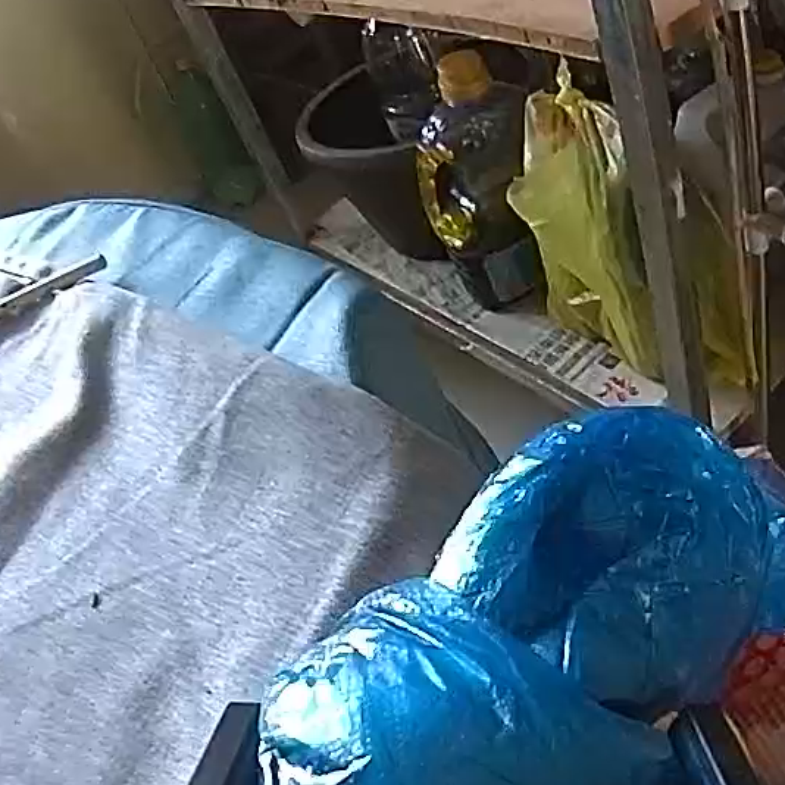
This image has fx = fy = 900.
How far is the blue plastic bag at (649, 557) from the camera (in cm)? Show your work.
Real size ~ 4.6 cm
Edge pixels: (514, 457), (753, 634)
Apparent size = sqrt((753 - 514)**2 + (634 - 457)**2) = 297 px
Distance from the camera = focal length * real size / apparent size = 900 * 4.6 / 297 = 13.9 cm
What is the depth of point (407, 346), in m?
0.373
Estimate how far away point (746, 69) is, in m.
0.480
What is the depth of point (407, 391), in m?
0.349
